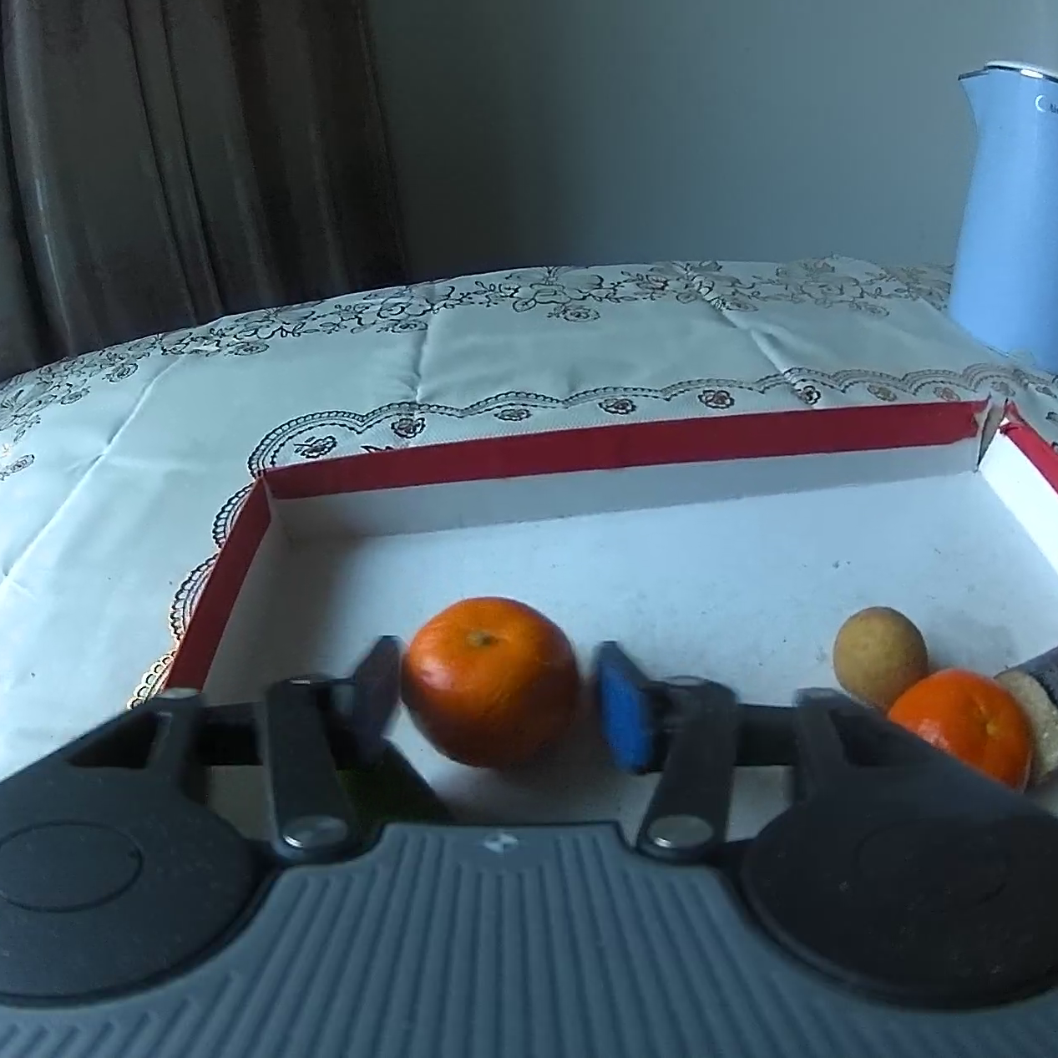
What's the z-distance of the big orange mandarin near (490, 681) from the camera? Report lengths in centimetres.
13.5 centimetres
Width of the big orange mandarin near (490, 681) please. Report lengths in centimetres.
4.1 centimetres
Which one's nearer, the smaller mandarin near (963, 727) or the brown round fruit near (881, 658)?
The smaller mandarin
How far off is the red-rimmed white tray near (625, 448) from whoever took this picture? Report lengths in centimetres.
22.3 centimetres
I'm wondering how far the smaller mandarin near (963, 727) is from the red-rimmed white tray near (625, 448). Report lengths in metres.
0.150 metres
